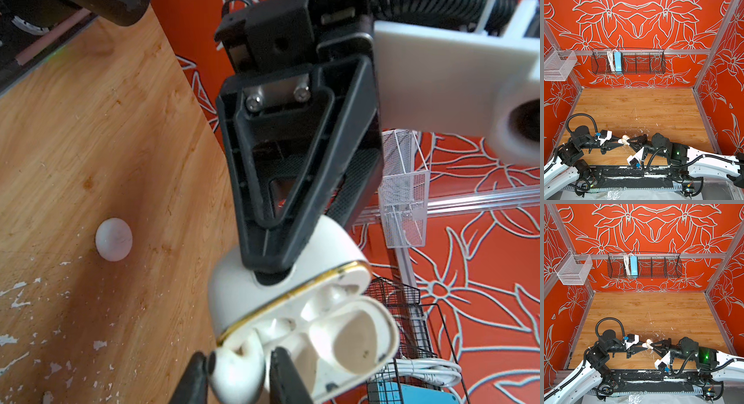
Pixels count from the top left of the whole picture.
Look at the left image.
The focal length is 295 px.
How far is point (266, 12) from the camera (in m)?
0.119
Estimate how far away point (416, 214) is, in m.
0.676
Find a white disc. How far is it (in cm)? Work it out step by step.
Location: (113, 239)
Edges: (94, 240), (132, 240)
Apparent size = 132 - 94 = 38 px
True size ≈ 4.4 cm
Distance from the camera = focal length × true size / apparent size = 295 × 4.4 / 38 = 34.2 cm
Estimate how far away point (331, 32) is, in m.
0.112
